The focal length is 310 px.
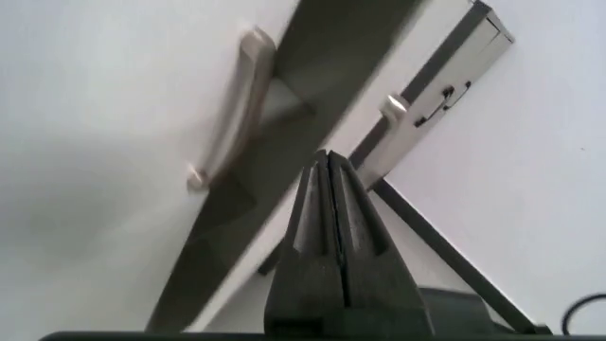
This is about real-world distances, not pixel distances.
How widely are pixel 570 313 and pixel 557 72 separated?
3.041 ft

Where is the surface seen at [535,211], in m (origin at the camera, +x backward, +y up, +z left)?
(-1.159, -0.143, -0.898)

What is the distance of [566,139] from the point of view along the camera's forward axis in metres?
1.04

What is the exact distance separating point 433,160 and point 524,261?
0.55m

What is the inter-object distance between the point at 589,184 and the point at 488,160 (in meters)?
0.32

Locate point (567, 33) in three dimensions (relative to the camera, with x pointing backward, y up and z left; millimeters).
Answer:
(-961, 446, -848)

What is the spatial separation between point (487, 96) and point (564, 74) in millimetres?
226

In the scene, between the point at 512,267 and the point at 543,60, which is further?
the point at 512,267

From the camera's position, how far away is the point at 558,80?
39.72 inches

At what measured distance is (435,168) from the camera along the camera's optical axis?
4.299ft

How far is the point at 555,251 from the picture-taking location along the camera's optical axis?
1.17m

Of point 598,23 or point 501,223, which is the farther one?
point 501,223

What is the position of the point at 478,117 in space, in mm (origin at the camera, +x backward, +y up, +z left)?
(-1164, 215, -679)

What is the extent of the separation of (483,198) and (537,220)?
199 millimetres

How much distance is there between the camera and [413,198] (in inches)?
55.23

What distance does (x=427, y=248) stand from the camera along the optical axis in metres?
1.41

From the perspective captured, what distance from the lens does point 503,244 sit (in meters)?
1.26

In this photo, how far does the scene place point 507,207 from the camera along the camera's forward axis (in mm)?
1210

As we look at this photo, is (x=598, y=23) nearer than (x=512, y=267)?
Yes

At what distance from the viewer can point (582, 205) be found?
107.7cm

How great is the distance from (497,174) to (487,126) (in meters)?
0.20
